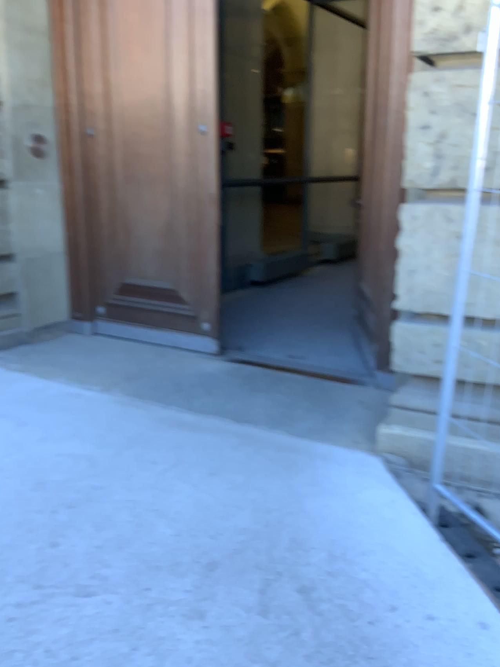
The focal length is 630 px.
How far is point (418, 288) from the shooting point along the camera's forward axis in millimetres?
2681

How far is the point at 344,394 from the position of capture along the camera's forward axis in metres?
3.60

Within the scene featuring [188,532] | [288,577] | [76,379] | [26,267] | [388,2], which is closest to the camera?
[288,577]

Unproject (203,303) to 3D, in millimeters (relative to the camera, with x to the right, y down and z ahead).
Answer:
(-314, -205, 4255)

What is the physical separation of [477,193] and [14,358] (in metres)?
3.12

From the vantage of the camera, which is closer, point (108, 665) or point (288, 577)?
point (108, 665)

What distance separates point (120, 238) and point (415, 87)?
2.55 m

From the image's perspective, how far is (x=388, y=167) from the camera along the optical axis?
10.4 feet

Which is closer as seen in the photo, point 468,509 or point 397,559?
point 397,559

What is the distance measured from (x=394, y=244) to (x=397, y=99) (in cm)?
78

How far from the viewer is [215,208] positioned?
4.13 meters

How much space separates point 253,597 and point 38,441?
1.49 meters

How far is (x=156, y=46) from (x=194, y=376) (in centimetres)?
210

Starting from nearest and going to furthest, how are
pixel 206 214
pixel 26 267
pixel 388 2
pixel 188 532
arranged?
pixel 188 532
pixel 388 2
pixel 206 214
pixel 26 267

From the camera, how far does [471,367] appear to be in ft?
8.73

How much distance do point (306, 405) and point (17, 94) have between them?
113 inches

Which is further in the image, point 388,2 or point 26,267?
point 26,267

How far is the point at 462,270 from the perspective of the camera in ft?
7.89

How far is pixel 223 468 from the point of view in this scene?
9.17 feet

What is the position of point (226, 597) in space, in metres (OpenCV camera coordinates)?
(-0.07, 0.84, 2.03)

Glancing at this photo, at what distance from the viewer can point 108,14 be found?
4.12 meters

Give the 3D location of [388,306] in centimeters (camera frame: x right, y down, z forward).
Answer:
(71, -14, 328)

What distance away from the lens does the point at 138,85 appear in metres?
4.13
